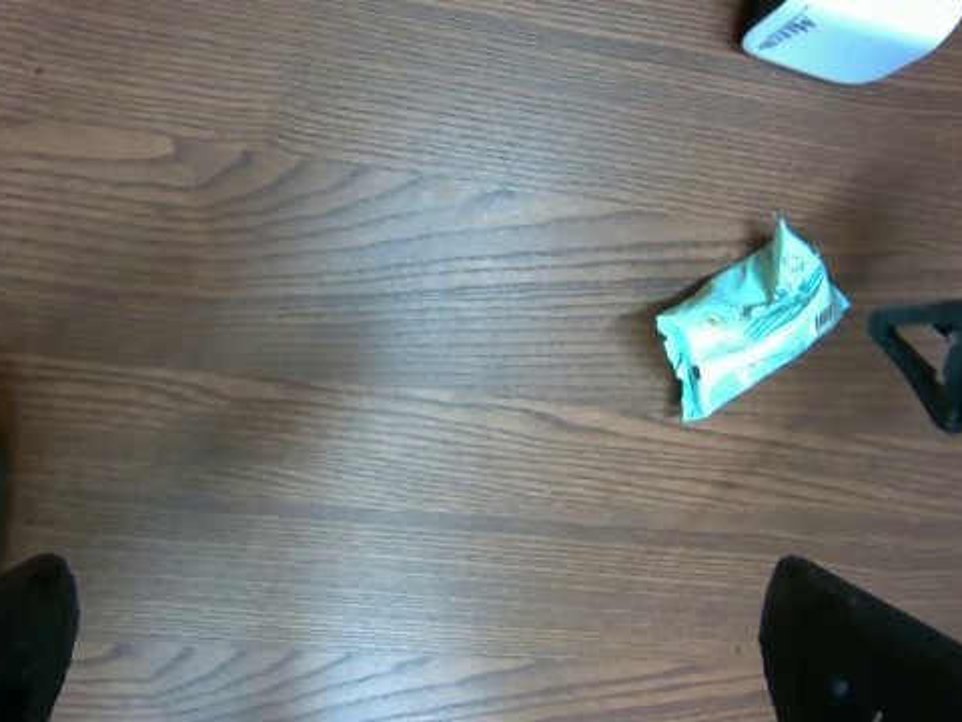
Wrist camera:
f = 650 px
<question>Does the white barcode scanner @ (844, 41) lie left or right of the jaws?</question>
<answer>Should be right.</answer>
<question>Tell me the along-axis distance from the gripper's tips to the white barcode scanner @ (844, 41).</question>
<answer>Approximately 312mm.</answer>
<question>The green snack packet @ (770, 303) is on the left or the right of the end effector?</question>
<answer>Right, judging by the image.</answer>
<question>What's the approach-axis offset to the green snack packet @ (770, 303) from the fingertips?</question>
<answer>About 283mm, forward only.</answer>
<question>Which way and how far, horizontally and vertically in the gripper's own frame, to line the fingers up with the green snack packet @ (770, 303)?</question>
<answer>It's 209mm right and 63mm down.</answer>
